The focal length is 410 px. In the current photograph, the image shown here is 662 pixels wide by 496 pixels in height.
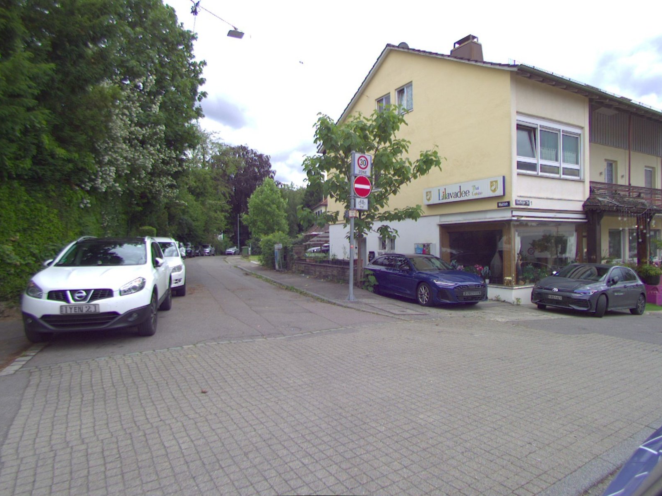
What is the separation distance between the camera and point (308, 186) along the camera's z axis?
14.3 meters

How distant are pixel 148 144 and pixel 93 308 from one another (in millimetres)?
8398

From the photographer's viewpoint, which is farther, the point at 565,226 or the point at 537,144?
the point at 565,226

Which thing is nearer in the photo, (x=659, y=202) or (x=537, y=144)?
(x=537, y=144)

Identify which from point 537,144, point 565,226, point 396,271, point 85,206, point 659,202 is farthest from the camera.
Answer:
point 659,202

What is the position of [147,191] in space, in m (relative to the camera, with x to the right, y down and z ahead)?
(-6.48, -1.91, 14.38)

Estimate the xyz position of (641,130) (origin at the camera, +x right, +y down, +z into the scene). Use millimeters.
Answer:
(15101, -5492, 20216)

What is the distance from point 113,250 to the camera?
8.87 meters

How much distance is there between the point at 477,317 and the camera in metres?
9.61

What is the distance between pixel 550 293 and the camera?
11.8 meters

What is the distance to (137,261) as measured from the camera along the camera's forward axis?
803 centimetres

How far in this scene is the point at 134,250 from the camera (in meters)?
8.05

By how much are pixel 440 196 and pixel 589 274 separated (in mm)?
5406

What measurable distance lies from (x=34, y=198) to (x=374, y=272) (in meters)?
9.76

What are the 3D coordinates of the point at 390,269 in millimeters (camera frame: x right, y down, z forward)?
(1944, 670, 13397)

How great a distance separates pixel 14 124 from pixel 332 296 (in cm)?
799

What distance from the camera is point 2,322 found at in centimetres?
756

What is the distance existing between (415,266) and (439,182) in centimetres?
458

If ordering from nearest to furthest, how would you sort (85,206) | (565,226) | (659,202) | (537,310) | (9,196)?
1. (9,196)
2. (85,206)
3. (537,310)
4. (565,226)
5. (659,202)

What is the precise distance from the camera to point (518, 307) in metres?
11.9

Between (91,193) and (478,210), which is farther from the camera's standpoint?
(478,210)

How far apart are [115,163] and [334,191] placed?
6438 millimetres

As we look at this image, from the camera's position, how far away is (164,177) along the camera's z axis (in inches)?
548
